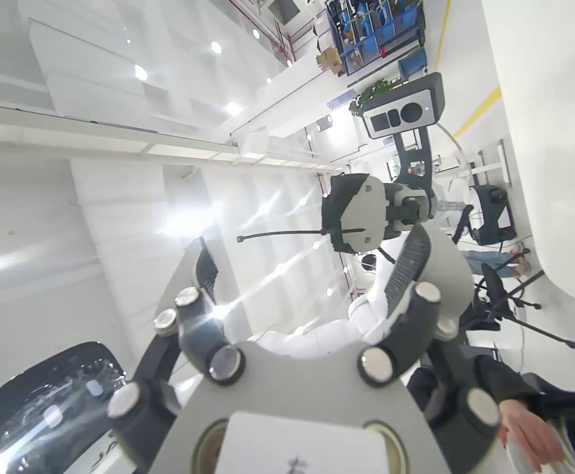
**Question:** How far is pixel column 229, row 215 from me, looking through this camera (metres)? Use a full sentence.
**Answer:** The camera is separated from pixel column 229, row 215 by 5.4m.

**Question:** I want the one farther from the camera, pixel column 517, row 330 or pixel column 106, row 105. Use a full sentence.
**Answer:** Of the pair pixel column 517, row 330 and pixel column 106, row 105, the one farther out is pixel column 106, row 105.

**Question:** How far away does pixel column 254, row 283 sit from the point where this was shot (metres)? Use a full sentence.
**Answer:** The depth at pixel column 254, row 283 is 5.3m.

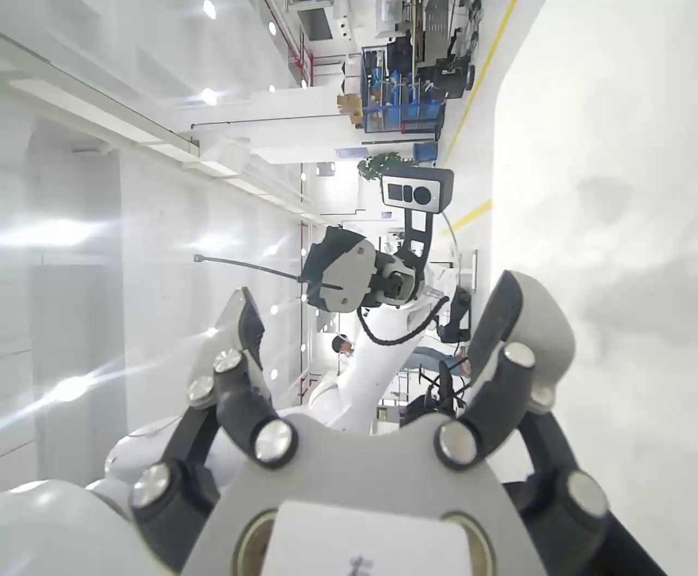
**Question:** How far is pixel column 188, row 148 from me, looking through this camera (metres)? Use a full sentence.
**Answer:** The camera is separated from pixel column 188, row 148 by 4.6m.

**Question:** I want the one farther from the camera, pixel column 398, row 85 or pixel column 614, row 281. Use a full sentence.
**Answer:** Of the pair pixel column 398, row 85 and pixel column 614, row 281, the one farther out is pixel column 398, row 85.

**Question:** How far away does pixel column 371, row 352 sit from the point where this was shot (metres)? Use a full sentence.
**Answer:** The depth at pixel column 371, row 352 is 0.4m.

